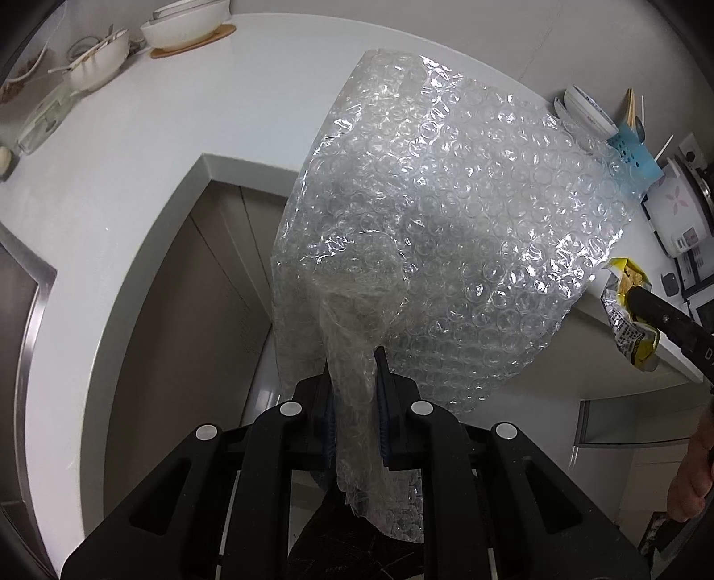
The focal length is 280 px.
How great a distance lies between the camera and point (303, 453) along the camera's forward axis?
0.189ft
